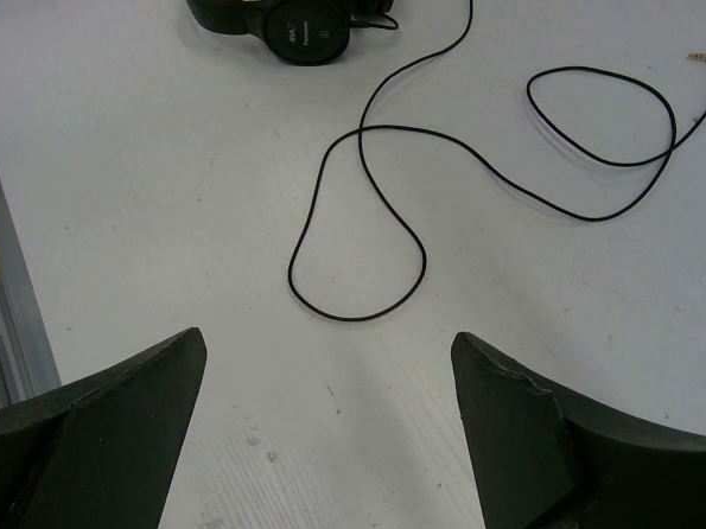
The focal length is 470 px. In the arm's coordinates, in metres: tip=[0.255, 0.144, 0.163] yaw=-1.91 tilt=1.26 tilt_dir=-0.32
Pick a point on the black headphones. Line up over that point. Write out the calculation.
Black headphones: pixel (305, 32)
Where the gripper would land: (349, 405)
Error right in the picture ≈ -0.032 m
Error up in the picture ≈ 0.271 m
Picture right, in the arm's axes = (cos(yaw), sin(yaw)) = (cos(-1.91), sin(-1.91)) = (-0.333, -0.943)
Picture up, in the arm's axes = (-sin(yaw), cos(yaw)) = (0.943, -0.333)
Move = error right × picture right + error up × picture up = -0.032 × (-0.333, -0.943) + 0.271 × (0.943, -0.333) = (0.266, -0.060) m
Target = tip + move = (0.255, 0.144) + (0.266, -0.060) = (0.521, 0.084) m
Length of the move = √(0.266² + (-0.060)²) = 0.273 m
Lined up before moving (within 0.02 m)? 0.273 ≥ 0.02, so no
